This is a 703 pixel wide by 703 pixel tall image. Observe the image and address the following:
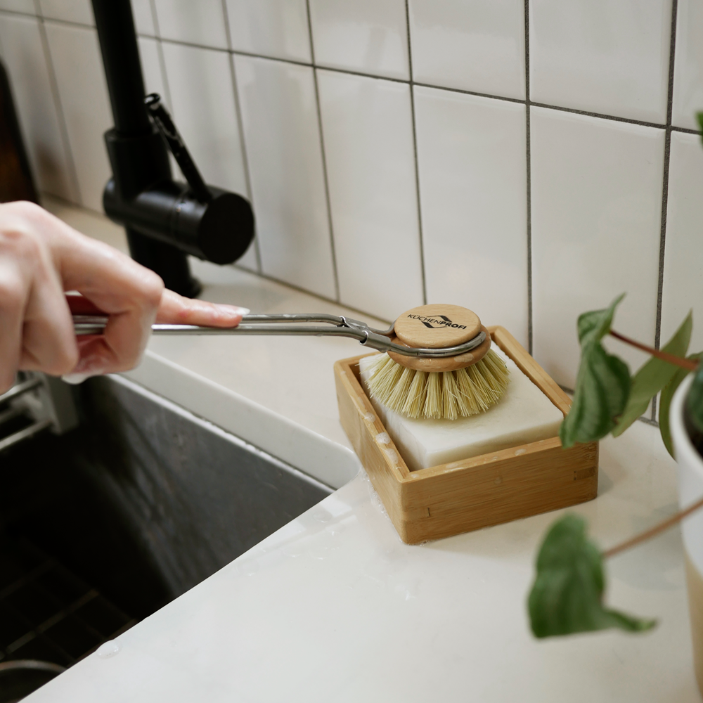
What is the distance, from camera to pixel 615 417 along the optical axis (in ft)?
1.32

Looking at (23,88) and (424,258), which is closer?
(424,258)

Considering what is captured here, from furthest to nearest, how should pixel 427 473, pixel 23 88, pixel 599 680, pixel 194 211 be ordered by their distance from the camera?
pixel 23 88 → pixel 194 211 → pixel 427 473 → pixel 599 680

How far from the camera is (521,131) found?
59 cm

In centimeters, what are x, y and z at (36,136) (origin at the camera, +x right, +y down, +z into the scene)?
(-46, -31, 116)

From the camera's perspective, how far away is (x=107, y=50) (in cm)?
76

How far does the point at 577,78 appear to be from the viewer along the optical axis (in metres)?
0.54

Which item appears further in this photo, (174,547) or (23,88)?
(23,88)

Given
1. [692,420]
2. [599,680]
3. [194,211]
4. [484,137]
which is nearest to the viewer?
[692,420]

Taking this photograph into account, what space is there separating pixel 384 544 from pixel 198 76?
21.9 inches

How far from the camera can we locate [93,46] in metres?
0.96

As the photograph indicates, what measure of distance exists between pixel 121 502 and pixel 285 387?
324 millimetres

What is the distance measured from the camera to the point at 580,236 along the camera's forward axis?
1.94 ft

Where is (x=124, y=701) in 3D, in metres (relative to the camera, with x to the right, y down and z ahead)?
(-0.13, 0.20, 0.45)

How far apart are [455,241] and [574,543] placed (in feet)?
1.44

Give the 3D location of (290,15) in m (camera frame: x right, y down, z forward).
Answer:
(-0.05, -0.30, 0.72)

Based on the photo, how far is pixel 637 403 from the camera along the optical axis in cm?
43

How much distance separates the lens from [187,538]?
849 mm

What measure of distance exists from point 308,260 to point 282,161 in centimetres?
11

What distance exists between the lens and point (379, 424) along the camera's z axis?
1.87 feet

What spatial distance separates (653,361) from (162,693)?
0.33m

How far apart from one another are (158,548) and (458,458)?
49cm
